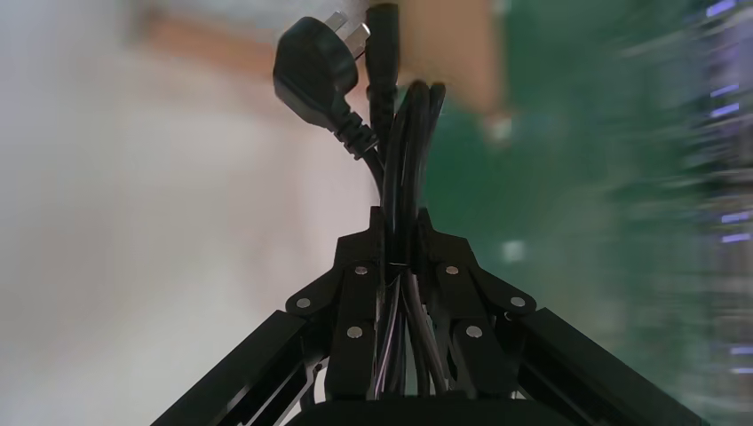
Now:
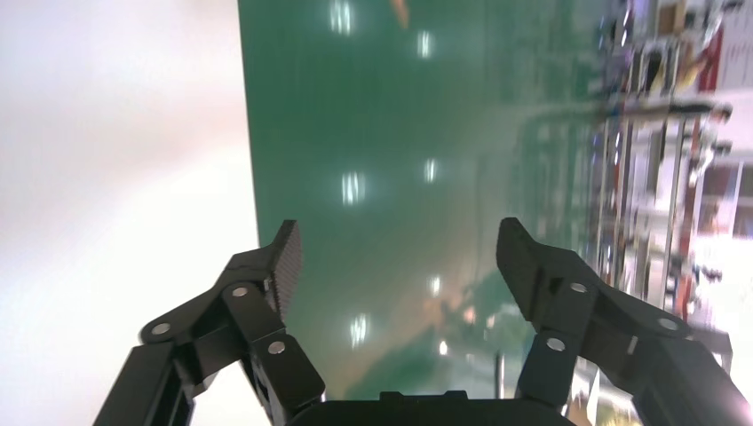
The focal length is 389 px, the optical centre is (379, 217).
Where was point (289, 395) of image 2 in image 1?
on the gripper
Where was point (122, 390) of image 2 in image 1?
on the gripper
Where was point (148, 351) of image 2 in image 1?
on the gripper
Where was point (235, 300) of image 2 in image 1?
on the gripper
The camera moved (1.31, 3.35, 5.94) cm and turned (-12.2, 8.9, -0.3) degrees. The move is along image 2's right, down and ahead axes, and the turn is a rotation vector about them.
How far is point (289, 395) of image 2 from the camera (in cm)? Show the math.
In image 1: it moves with the camera, so can't triangulate
Depth ≈ 7.4 cm
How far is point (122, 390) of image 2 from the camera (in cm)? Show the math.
In image 1: it moves with the camera, so can't triangulate
Depth ≈ 7.6 cm
